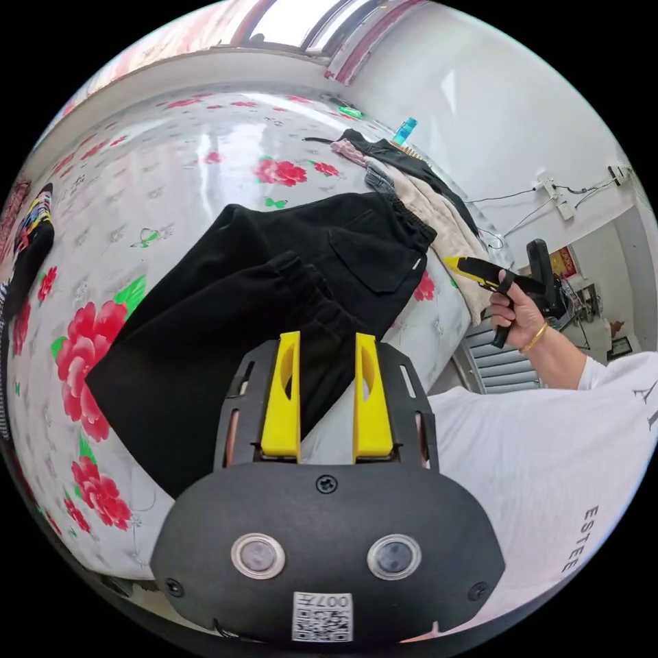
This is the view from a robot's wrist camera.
**In three-dimensional space, how far apart are the point at (348, 306) and the point at (352, 295)? Roughly is fine.**
Approx. 27 millimetres.

**What depth would a depth sensor at the camera report for the point at (352, 295)? Roughly is fine.**
Approx. 393 millimetres.

**From this vantage point, how far off is the point at (349, 285)? Roughly is fine.**
Approx. 392 millimetres.

**So how far away from us is the point at (348, 306) in this picture? Roughly is fine.**
Approx. 385 millimetres.

